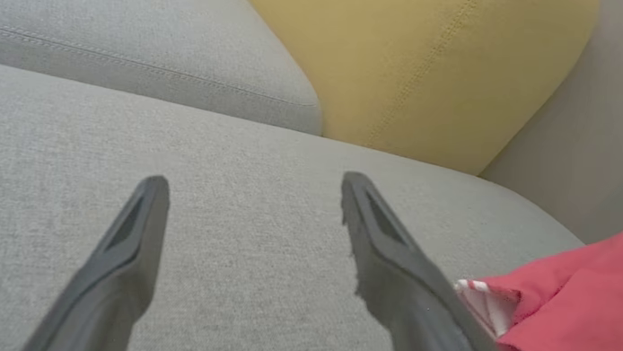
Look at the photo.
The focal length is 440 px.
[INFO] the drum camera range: not found
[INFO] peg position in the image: not in view
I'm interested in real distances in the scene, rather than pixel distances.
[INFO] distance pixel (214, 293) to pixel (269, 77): 44 centimetres
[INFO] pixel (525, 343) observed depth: 26 centimetres
